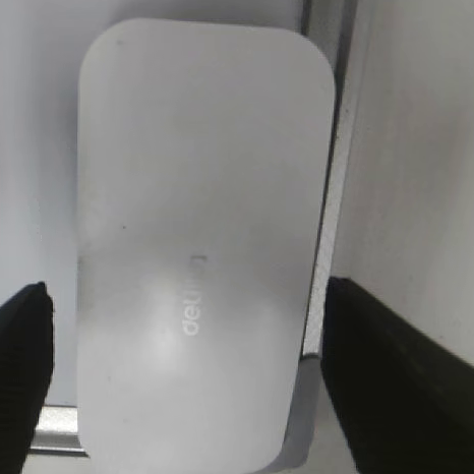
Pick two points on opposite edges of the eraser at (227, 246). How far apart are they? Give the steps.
True size ≈ 6.2 cm
Endpoints: (80, 246), (316, 247)
Apparent size = √((316 − 80)² + (247 − 246)²) = 236 px
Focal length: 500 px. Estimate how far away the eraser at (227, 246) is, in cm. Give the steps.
Depth = focal length × true size ÷ apparent size = 500 × 6.2 ÷ 236 = 13.1 cm
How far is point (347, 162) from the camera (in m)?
0.156
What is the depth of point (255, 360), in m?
0.139
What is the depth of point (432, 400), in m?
0.073
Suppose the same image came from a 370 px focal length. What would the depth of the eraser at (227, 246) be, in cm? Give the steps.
Depth = focal length × true size ÷ apparent size = 370 × 6.2 ÷ 236 = 9.7 cm
